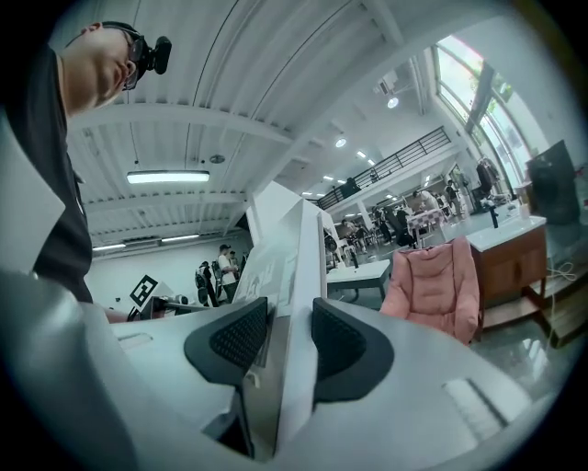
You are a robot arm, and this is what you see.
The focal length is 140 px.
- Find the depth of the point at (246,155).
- The point at (246,155) sits 210.9 centimeters from the camera.
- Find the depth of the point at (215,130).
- The point at (215,130) sits 143.1 centimeters from the camera.
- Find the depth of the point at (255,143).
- The point at (255,143) sits 190.3 centimeters from the camera.
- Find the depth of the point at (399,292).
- The point at (399,292) sits 84.4 centimeters from the camera.
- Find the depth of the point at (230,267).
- The point at (230,267) sits 296.7 centimeters from the camera.
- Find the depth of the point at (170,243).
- The point at (170,243) sits 376.9 centimeters from the camera.
